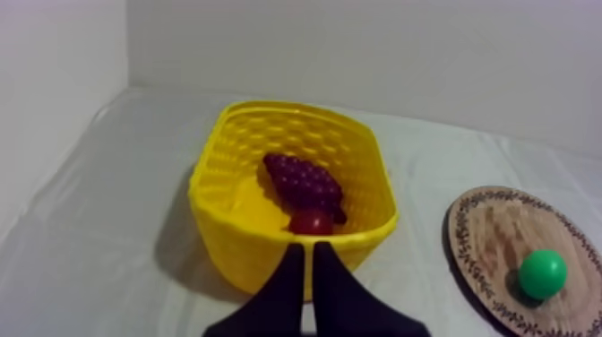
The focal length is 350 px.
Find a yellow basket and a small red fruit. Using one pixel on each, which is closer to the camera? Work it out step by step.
Yellow basket: at (228, 161), depth ≈ 43.3 cm
Small red fruit: at (310, 222), depth ≈ 37.3 cm
Compare the depths: 37.3 < 43.3
Closer to the camera: small red fruit
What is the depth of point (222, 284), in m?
0.34
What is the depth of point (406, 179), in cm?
55.5
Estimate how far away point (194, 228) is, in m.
0.40
